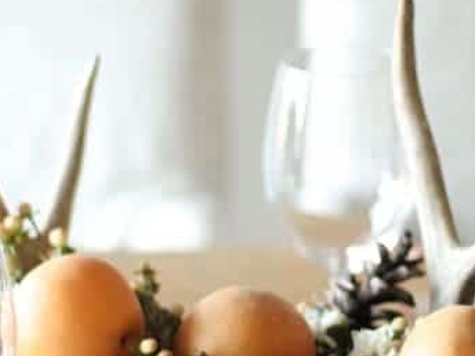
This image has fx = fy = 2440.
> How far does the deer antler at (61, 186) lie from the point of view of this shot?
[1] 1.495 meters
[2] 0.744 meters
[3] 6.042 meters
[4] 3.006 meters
[1]
